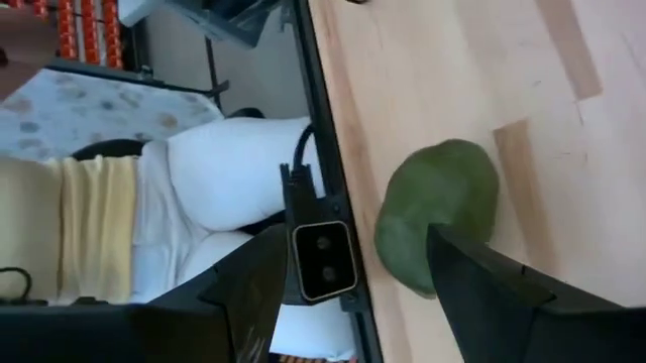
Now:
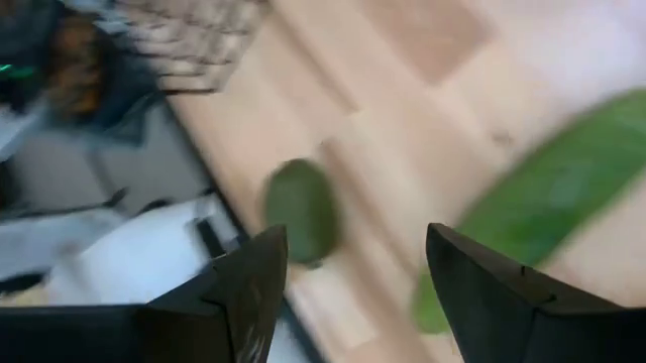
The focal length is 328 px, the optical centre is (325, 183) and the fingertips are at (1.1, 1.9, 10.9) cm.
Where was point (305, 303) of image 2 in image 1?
[385, 328]
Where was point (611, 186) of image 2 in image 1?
out of view
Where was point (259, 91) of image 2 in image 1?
[438, 26]
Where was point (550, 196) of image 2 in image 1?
out of view
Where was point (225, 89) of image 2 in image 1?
[376, 2]
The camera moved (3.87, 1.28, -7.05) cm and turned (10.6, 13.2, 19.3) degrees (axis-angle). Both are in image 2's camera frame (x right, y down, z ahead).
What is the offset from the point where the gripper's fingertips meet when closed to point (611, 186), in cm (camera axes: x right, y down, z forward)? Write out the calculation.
Match in image 1: out of view, so can't triangulate
Depth by eye ≈ 13.9 cm
Right of the camera = (x - centre x) × depth / focal length = (611 - 325) × 13.9 / 328 = 12.1 cm
Down from the camera = (y - centre y) × depth / focal length = (186 - 183) × 13.9 / 328 = 0.1 cm
Offset = (right, down, depth) - fingertips = (12.1, 0.1, 13.9) - (1.1, 1.9, 10.9) = (11.0, -1.8, 3.0) cm
Between the fingers? no
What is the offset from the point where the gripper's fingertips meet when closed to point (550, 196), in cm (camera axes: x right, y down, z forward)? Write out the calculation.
Match in image 1: out of view, so can't triangulate
Depth by eye ≈ 14.7 cm
Right of the camera = (x - centre x) × depth / focal length = (550 - 325) × 14.7 / 328 = 10.1 cm
Down from the camera = (y - centre y) × depth / focal length = (196 - 183) × 14.7 / 328 = 0.6 cm
Offset = (right, down, depth) - fingertips = (10.1, 0.6, 14.7) - (1.1, 1.9, 10.9) = (9.0, -1.3, 3.8) cm
Between the fingers? no
